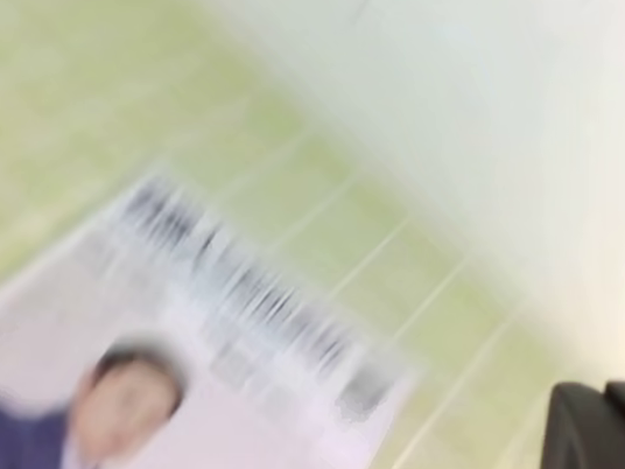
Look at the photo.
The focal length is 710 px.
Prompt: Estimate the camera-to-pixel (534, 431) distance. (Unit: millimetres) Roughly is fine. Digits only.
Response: 440

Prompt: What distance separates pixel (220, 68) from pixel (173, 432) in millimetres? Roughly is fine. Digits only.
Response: 270

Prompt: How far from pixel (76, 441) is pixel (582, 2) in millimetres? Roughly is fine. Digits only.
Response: 331

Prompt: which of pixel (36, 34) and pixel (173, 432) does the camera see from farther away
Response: pixel (36, 34)

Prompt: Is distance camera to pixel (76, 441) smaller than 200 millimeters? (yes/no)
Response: No.

